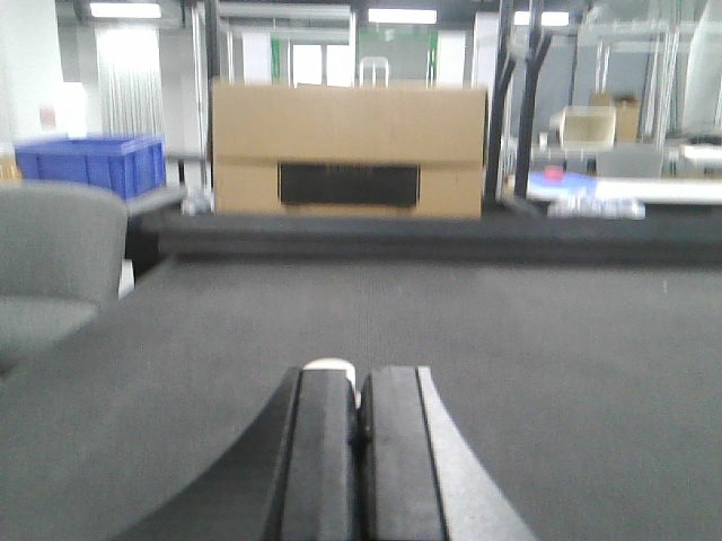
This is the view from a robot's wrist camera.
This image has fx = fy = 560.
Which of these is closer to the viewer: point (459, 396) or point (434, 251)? point (459, 396)
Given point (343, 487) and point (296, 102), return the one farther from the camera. point (296, 102)
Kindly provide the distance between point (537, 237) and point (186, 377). about 63.9 centimeters
